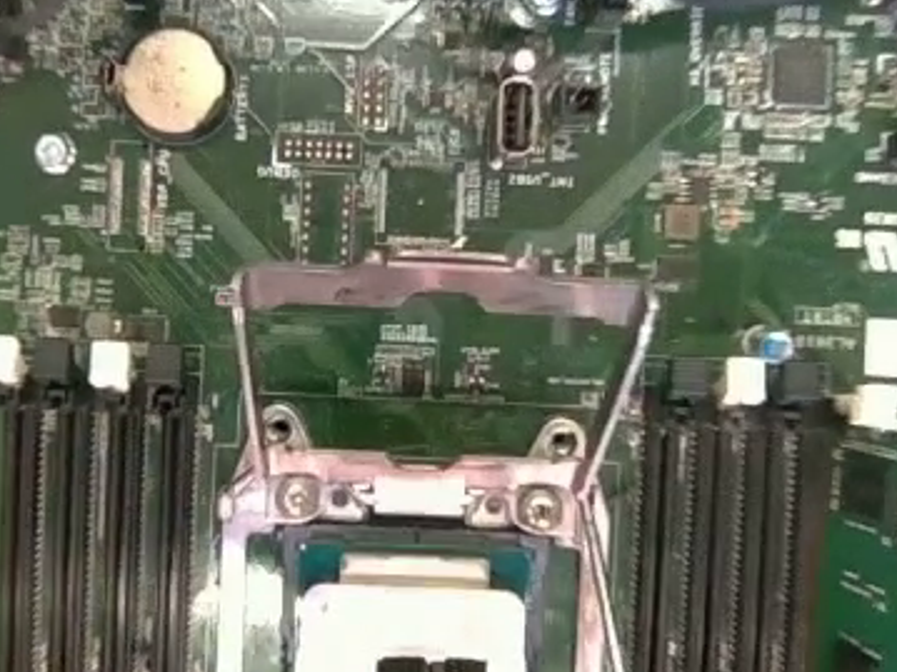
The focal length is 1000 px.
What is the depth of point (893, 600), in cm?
17.0
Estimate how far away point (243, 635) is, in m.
0.19
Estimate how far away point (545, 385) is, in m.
0.20
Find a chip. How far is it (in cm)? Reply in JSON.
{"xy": [798, 81], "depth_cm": 19.6}
